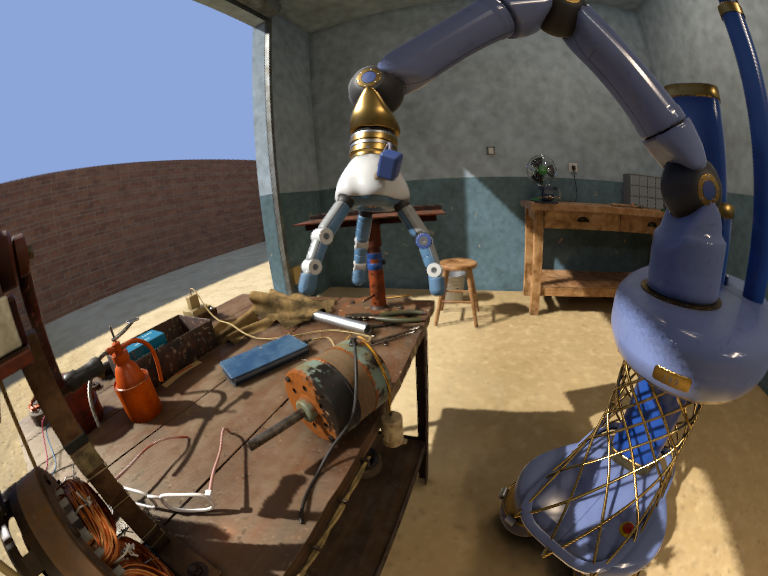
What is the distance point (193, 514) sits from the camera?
21.8cm

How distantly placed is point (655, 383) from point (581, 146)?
108.15 inches

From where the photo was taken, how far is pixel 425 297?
9.294 ft

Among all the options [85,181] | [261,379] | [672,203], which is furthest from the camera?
[85,181]

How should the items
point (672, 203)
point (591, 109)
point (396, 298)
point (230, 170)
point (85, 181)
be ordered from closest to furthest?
point (672, 203) → point (396, 298) → point (591, 109) → point (85, 181) → point (230, 170)

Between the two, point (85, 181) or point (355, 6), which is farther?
point (85, 181)

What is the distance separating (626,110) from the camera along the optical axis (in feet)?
0.931

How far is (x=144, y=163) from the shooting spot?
4696 millimetres

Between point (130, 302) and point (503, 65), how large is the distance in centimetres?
581.5

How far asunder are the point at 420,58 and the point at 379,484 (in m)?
0.942

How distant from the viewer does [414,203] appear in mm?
2829

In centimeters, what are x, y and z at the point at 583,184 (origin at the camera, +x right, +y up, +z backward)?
(183.3, 95.1, -223.8)

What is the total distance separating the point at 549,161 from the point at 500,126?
548mm

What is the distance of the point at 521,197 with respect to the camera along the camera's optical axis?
2484mm

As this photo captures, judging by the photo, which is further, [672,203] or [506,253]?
[506,253]

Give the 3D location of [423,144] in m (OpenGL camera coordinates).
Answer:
(0.373, 1.356, -2.615)

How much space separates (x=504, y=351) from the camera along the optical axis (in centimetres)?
175.7

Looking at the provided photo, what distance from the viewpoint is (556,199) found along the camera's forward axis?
93.51 inches

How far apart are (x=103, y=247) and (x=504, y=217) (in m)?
6.742

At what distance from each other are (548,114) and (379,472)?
2.940 m

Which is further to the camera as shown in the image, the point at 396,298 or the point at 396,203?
the point at 396,298

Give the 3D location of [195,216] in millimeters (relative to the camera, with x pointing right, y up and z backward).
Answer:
(-4659, 1767, -6309)

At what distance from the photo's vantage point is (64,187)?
9.888ft
